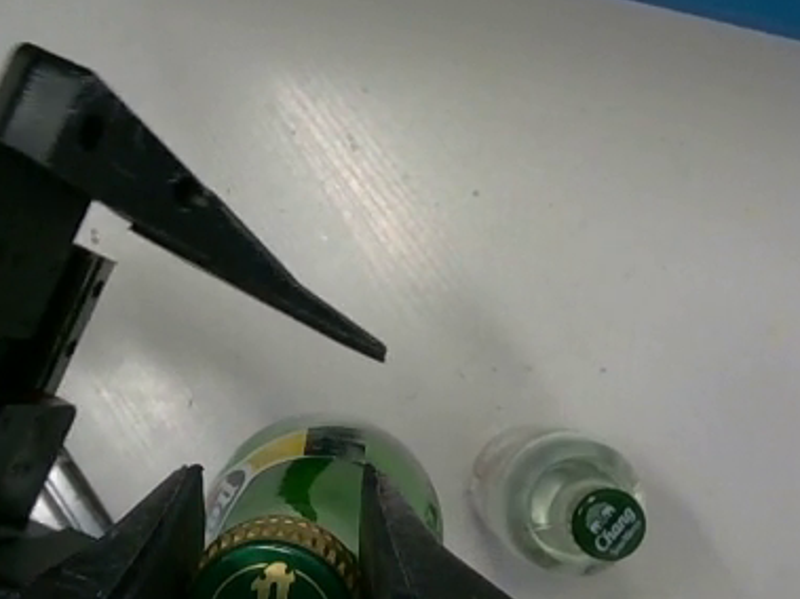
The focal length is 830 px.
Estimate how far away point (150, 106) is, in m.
0.489
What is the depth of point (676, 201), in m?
0.467
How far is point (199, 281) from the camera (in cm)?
48.5
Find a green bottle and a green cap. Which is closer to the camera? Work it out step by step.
Green bottle: pixel (300, 562), depth ~ 9.7 cm
Green cap: pixel (611, 515), depth ~ 30.2 cm
Compare the depths: 9.7 < 30.2
Closer to the camera: green bottle
